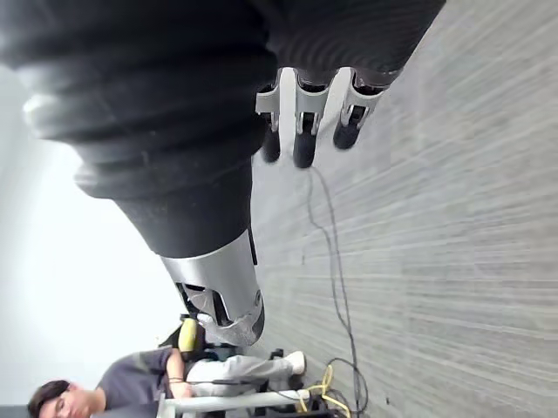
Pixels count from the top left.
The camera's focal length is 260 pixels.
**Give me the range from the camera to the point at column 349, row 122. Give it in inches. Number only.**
6

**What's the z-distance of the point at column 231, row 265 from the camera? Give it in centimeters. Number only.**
9

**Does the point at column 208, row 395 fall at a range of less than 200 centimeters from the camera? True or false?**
true

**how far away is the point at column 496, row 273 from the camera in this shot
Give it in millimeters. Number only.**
580

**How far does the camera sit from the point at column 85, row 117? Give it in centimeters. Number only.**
4

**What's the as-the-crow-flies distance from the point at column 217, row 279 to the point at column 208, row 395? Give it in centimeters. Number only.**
132

